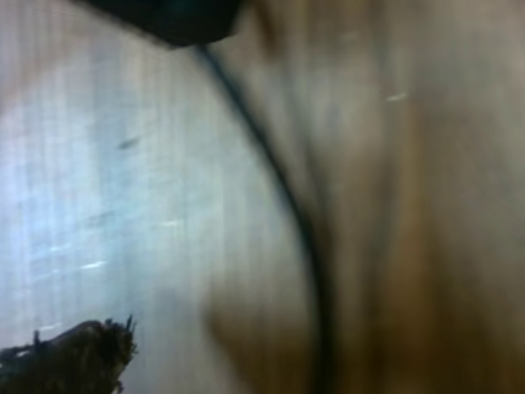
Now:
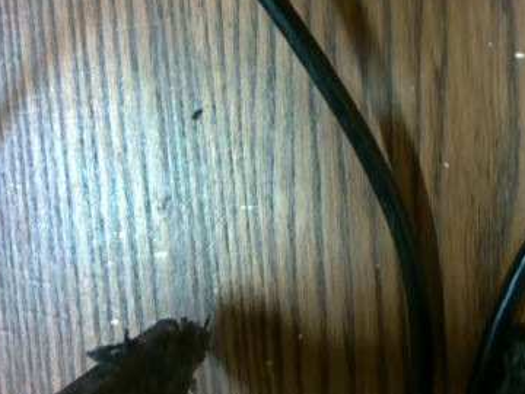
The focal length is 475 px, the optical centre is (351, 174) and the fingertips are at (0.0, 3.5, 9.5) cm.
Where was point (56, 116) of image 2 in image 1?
out of view
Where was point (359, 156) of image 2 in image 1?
[272, 182]
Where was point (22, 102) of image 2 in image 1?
out of view
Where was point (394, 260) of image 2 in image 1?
[301, 270]
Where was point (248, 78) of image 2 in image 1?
[170, 115]
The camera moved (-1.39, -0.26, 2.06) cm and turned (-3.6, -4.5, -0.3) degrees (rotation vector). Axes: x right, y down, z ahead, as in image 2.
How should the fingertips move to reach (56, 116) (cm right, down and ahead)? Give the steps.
Match in image 1: out of view, so can't triangulate
Depth by eye ≈ 10.9 cm
Right of the camera = (x - centre x) × depth / focal length = (56 - 351) × 10.9 / 475 = -6.8 cm
Down from the camera = (y - centre y) × depth / focal length = (116 - 174) × 10.9 / 475 = -1.3 cm
Offset = (right, down, depth) - fingertips = (-6.8, -1.3, 10.9) - (0.0, 3.5, 9.5) = (-6.8, -4.8, 1.4) cm
Would closing now pinch that exact spot? no
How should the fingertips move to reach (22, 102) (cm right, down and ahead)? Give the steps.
Match in image 1: out of view, so can't triangulate
Depth by eye ≈ 11.0 cm
Right of the camera = (x - centre x) × depth / focal length = (22 - 351) × 11.0 / 475 = -7.6 cm
Down from the camera = (y - centre y) × depth / focal length = (102 - 174) × 11.0 / 475 = -1.7 cm
Offset = (right, down, depth) - fingertips = (-7.6, -1.7, 11.0) - (0.0, 3.5, 9.5) = (-7.6, -5.2, 1.5) cm
Would closing now pinch that exact spot? no
